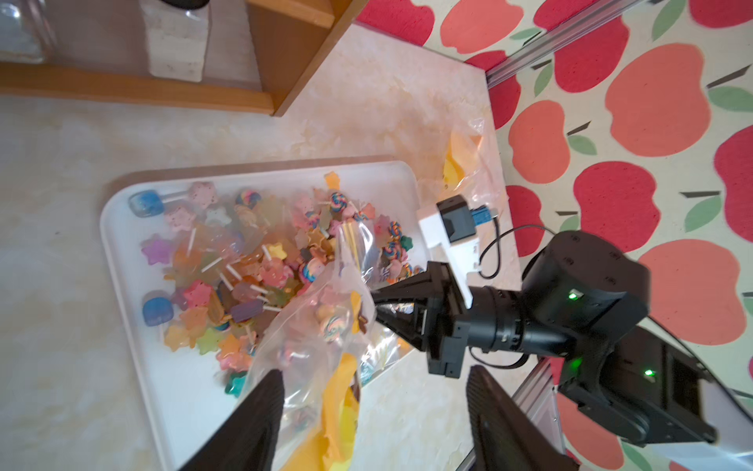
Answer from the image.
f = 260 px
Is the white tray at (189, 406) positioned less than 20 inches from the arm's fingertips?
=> Yes
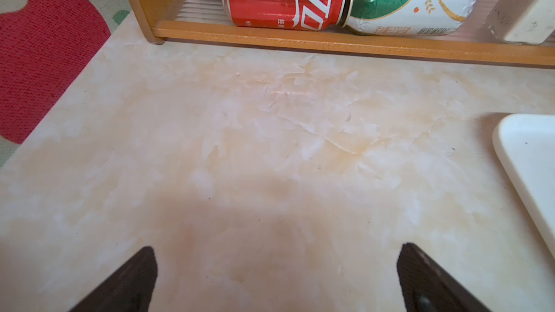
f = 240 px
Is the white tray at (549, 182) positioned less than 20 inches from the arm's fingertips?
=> Yes
